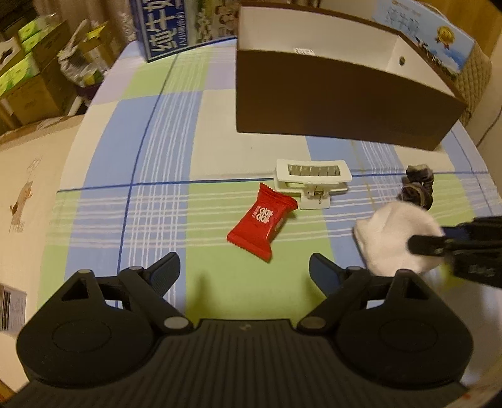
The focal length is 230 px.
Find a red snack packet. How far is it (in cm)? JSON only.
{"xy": [253, 234], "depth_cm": 21.4}
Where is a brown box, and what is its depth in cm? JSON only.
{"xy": [347, 77], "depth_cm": 20.9}
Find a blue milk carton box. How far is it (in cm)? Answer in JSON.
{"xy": [169, 27], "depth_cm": 34.5}
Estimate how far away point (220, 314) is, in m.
0.191
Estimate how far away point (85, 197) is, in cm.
24.2
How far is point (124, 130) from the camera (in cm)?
29.4
